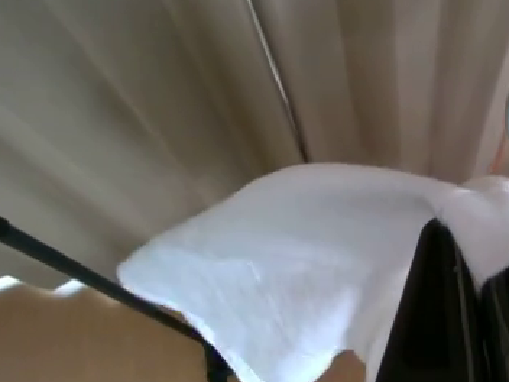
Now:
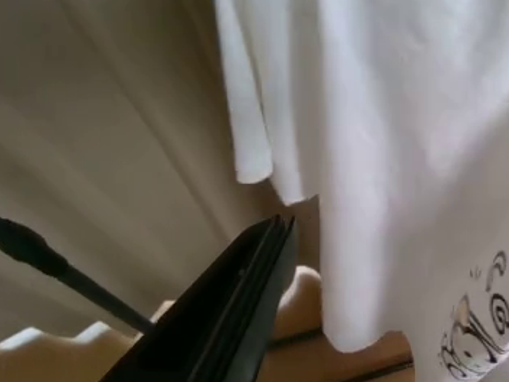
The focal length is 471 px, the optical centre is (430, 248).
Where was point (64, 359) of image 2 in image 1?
[43, 309]
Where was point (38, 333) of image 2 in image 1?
[16, 282]
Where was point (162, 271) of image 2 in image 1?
[137, 228]
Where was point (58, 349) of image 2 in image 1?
[37, 299]
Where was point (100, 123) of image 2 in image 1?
[52, 75]
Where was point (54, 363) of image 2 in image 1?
[33, 313]
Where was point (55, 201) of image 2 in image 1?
[14, 154]
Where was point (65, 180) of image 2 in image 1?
[22, 133]
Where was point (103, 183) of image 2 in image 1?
[63, 137]
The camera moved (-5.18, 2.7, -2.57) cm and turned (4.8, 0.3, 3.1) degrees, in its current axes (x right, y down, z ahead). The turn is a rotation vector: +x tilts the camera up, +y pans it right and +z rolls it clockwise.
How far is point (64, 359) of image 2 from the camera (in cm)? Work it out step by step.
In image 1: (43, 309)
Lens distortion: small
Corrected for the turn = (43, 309) rotated by (-4.8, -0.3, -3.1) degrees = (37, 372)
Shift in x = 37 - 64 = -27 px
Pixels from centre = 37 - 430 = -393 px
Depth = (focal length × move right - pixels from centre × move ahead) / shift = (471 × (-5.18) - (-393) × (-2.57)) / (-27) = (-2439.78 - 1010.01) / (-27) = -3449.79 / (-27) = 127.8 cm
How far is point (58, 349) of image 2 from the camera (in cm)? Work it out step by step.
In image 1: (37, 299)
Lens distortion: small
Corrected for the turn = (37, 299) rotated by (-4.8, -0.3, -3.1) degrees = (31, 361)
Shift in x = 31 - 58 = -27 px
Pixels from centre = 31 - 430 = -399 px
Depth = (focal length × move right - pixels from centre × move ahead) / shift = (471 × (-5.18) - (-399) × (-2.57)) / (-27) = (-2439.78 - 1025.43) / (-27) = -3465.21 / (-27) = 128.3 cm
